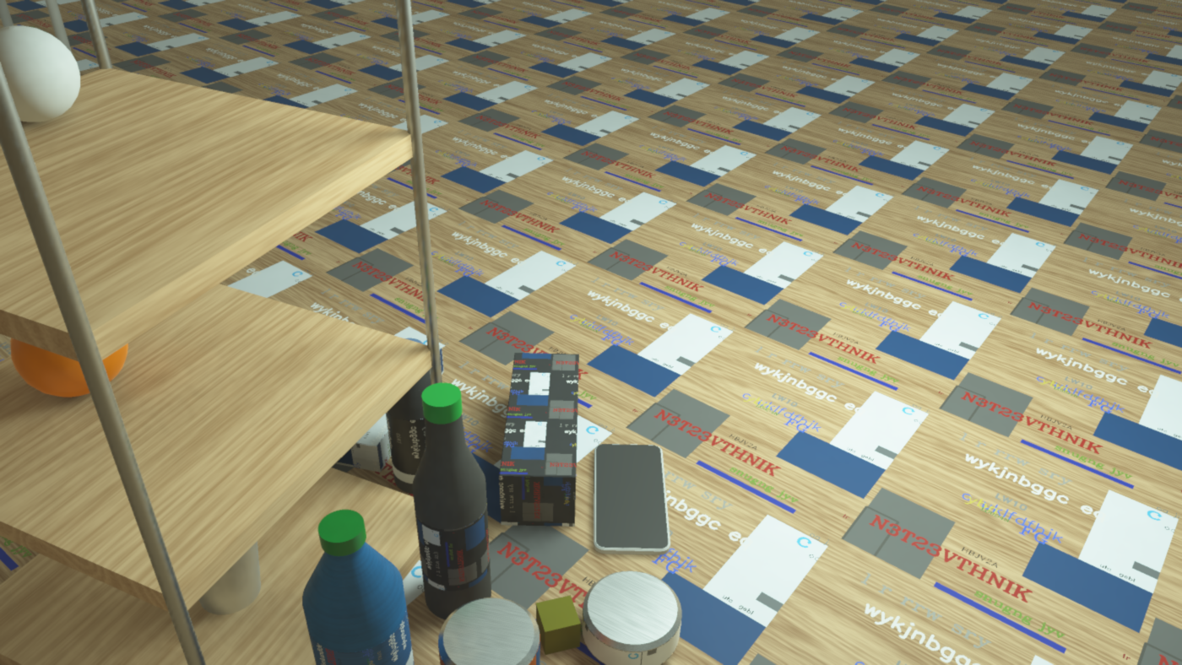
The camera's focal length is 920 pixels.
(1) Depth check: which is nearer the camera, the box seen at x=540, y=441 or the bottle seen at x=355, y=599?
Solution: bottle
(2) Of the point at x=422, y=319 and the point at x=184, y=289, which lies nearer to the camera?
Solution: point at x=184, y=289
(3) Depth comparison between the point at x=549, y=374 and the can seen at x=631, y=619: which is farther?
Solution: point at x=549, y=374
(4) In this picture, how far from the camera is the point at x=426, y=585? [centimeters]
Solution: 80.1
